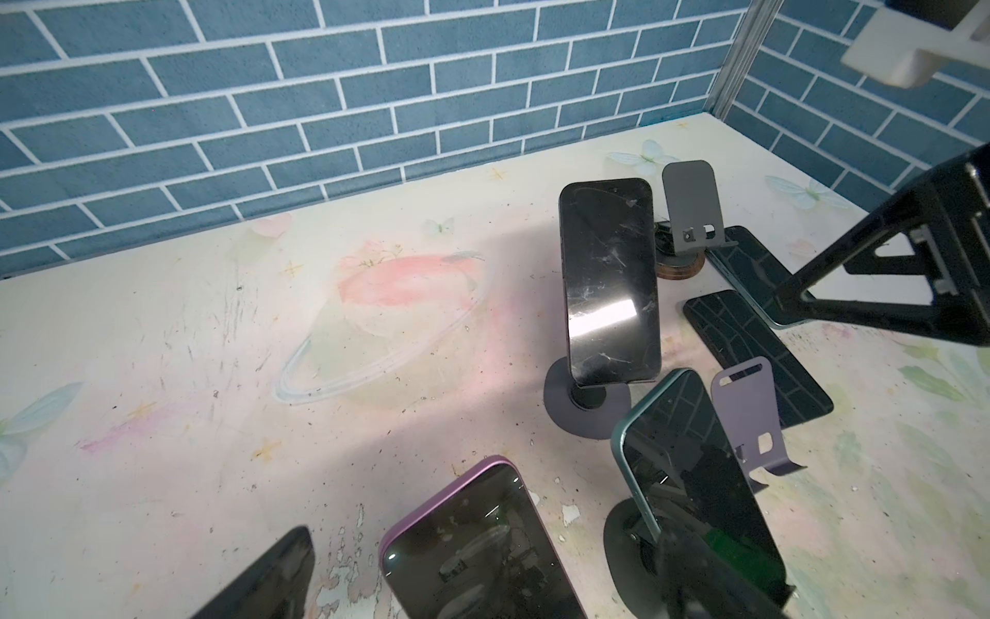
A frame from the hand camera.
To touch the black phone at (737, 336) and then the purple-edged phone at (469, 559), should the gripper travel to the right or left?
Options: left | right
left
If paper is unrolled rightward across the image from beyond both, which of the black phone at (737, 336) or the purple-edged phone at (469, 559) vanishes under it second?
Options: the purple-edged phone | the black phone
the black phone
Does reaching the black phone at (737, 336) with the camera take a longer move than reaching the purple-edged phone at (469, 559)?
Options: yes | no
yes
